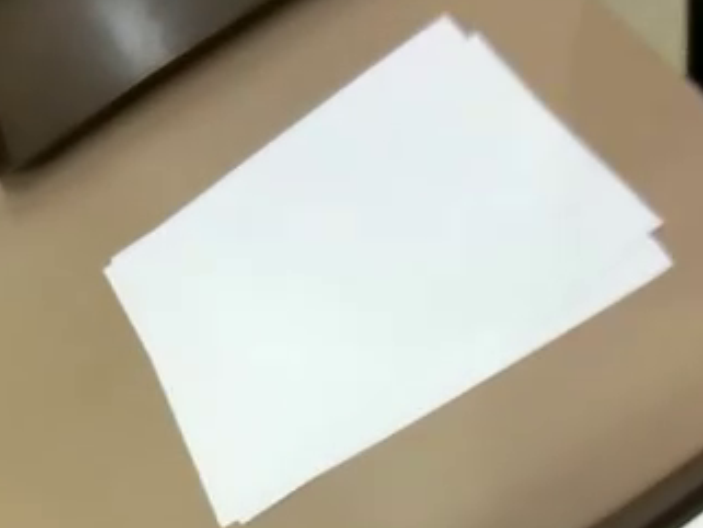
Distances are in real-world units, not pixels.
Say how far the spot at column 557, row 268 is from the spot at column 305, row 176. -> 173 mm.
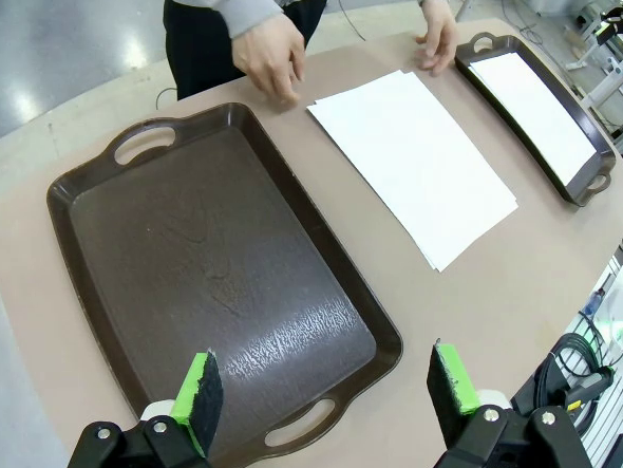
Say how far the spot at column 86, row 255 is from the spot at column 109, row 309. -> 72 mm.
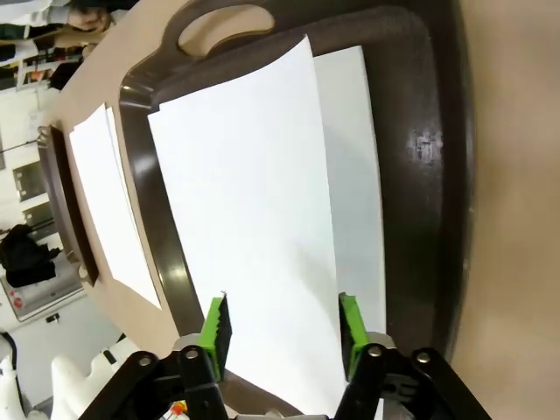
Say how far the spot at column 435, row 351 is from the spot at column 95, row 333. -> 5214 mm.
